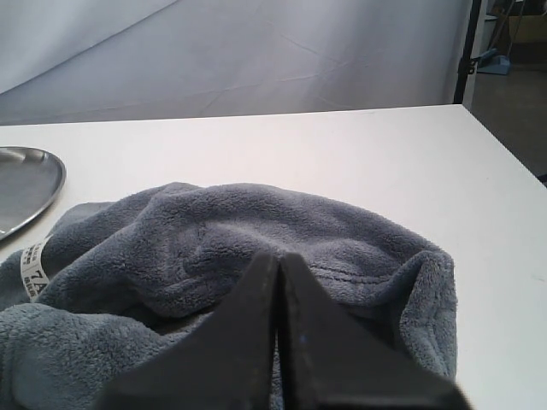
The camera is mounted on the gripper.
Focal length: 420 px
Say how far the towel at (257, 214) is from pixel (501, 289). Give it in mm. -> 180
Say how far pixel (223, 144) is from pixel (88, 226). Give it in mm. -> 259
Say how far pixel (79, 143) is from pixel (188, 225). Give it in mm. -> 355
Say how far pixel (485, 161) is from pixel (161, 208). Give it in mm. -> 347
